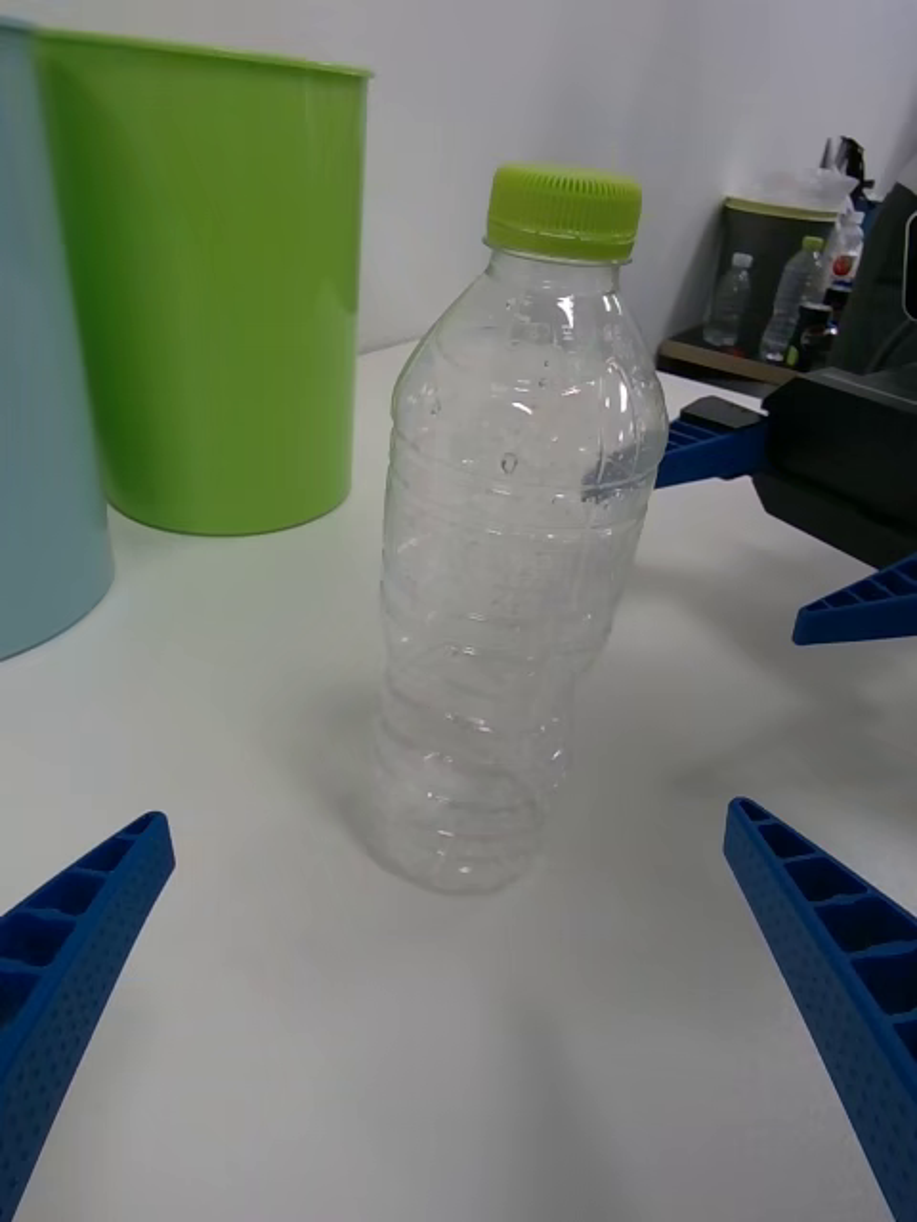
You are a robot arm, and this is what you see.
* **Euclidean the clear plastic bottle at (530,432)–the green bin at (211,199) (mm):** 249
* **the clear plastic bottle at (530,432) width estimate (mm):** 61
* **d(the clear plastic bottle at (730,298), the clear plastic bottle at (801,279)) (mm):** 126
